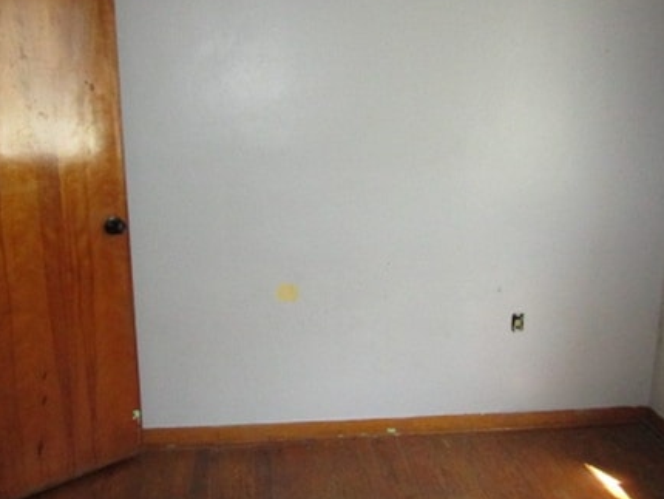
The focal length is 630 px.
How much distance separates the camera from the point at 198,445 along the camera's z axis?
8.28 ft

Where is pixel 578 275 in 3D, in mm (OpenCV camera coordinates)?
(1002, 107, 2578)

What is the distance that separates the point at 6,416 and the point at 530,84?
7.18ft

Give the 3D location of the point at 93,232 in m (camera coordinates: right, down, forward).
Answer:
(-0.81, -0.06, 2.16)

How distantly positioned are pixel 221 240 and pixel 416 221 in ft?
2.45

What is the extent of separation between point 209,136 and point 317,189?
0.44 meters

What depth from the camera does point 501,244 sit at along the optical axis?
2508 millimetres

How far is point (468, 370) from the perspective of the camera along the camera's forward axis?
2.61m

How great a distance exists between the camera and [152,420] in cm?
251

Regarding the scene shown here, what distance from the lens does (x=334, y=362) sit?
2.54m

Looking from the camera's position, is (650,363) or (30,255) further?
(650,363)

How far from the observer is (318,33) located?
226 centimetres

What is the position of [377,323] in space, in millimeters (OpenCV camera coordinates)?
(182, 296, 2525)

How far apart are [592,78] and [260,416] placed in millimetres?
1845

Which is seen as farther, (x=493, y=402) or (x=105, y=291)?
(x=493, y=402)

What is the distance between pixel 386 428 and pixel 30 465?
1342 mm

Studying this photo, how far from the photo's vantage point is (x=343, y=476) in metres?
2.33

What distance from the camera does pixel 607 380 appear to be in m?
2.70

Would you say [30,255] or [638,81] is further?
[638,81]

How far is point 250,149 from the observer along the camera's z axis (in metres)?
2.32

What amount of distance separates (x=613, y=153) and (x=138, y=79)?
182 cm
